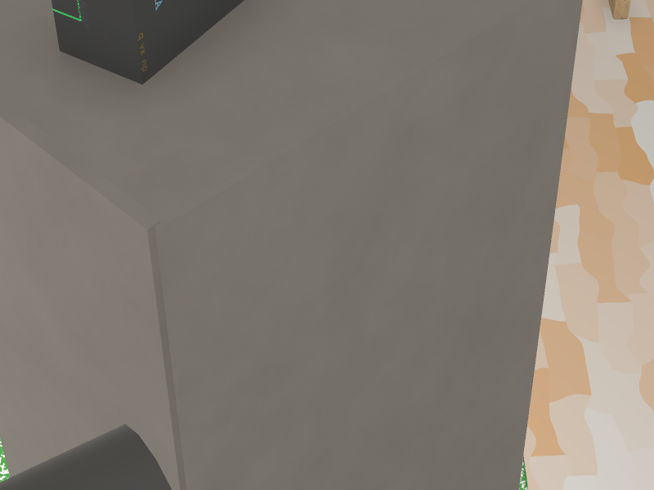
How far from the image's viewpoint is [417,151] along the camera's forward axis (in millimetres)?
841

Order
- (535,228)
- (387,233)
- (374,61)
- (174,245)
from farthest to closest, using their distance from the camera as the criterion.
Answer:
(535,228) > (387,233) > (374,61) > (174,245)

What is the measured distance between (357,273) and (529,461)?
59.93 inches

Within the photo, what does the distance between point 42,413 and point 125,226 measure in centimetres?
28.3

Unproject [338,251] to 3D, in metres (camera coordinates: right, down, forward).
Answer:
(0.006, 0.004, 0.835)

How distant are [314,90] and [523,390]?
16.36 inches

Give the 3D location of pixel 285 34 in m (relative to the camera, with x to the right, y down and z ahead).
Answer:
(-0.023, -0.118, 0.827)

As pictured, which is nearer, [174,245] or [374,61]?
[174,245]

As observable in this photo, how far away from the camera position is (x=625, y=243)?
2.68 meters

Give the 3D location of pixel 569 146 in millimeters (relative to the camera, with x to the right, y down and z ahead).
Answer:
(474, -193, 2884)

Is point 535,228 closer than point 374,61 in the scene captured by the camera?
No

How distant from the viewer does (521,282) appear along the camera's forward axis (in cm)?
102.4

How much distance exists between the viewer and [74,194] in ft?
2.47

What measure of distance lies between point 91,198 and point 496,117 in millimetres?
270

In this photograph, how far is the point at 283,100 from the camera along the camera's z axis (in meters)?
0.78

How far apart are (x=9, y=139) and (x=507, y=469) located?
0.56 meters

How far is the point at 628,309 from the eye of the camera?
2.56 m

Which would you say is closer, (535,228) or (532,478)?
(535,228)

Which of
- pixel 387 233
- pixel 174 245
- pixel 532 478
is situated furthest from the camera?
pixel 532 478

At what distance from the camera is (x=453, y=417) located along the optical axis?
105.6 cm

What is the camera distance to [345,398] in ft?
3.04

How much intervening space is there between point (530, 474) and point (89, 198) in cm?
166.3

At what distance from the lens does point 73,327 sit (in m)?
0.85
